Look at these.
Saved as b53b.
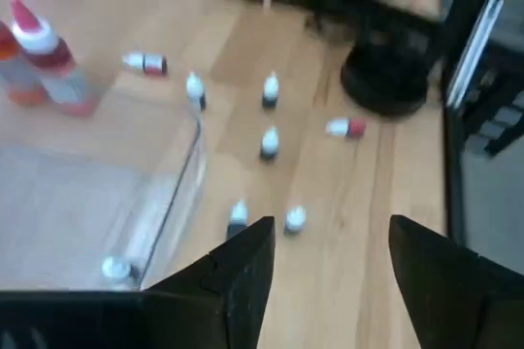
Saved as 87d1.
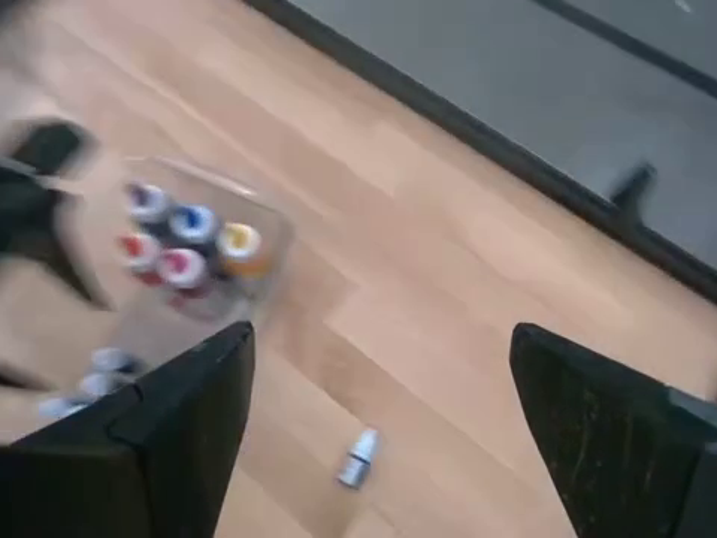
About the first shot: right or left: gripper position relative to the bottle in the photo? right
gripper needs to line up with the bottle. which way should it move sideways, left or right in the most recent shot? left
